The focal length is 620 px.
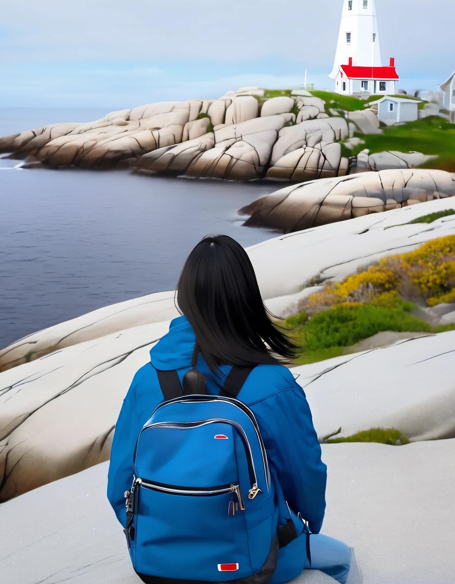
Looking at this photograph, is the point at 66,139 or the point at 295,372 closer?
the point at 295,372

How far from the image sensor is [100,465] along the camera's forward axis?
695 centimetres

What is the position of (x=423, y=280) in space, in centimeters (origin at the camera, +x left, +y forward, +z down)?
(-324, 1031, -19)

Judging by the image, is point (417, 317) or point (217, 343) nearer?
point (217, 343)

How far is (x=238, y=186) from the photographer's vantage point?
111 ft

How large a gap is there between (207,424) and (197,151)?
36682 millimetres

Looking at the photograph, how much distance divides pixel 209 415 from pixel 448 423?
4559mm

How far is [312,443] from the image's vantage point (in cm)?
243

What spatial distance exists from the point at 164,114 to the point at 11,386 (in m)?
35.7

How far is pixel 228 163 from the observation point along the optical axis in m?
35.6

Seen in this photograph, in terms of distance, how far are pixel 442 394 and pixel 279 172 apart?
29.6 meters

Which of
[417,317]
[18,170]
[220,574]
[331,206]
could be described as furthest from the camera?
[18,170]

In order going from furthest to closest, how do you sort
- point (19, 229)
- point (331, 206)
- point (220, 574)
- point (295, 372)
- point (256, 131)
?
1. point (256, 131)
2. point (19, 229)
3. point (331, 206)
4. point (295, 372)
5. point (220, 574)

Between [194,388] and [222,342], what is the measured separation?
20cm

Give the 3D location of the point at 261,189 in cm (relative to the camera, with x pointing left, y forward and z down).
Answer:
(-177, 3276, -535)

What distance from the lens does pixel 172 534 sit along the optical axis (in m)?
2.12

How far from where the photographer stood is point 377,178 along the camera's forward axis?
23755 mm

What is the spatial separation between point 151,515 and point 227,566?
32 cm

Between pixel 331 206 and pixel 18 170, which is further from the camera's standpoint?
pixel 18 170

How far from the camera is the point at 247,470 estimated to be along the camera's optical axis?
214 cm

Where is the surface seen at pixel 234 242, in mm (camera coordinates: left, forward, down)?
(-29, 2444, -194)

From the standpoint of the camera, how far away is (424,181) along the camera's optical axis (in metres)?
24.4

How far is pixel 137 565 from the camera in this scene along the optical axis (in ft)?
7.35
